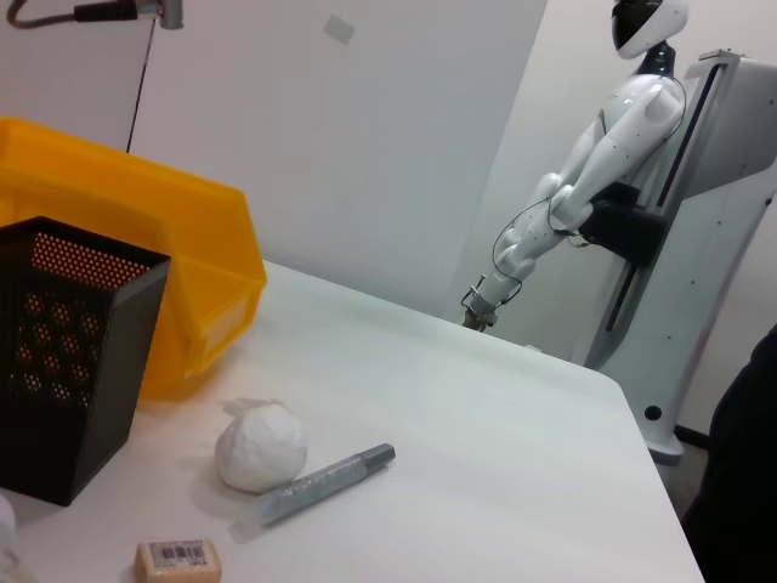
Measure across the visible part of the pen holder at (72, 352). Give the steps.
Actual span ~ 13.1 cm
Edge pixels: (26, 495), (89, 233)
Span in pixels = sqrt((89 - 26)**2 + (495 - 233)**2) = 269 px
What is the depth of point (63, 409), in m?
0.334
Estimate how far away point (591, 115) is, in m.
2.473
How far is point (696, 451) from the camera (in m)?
2.643
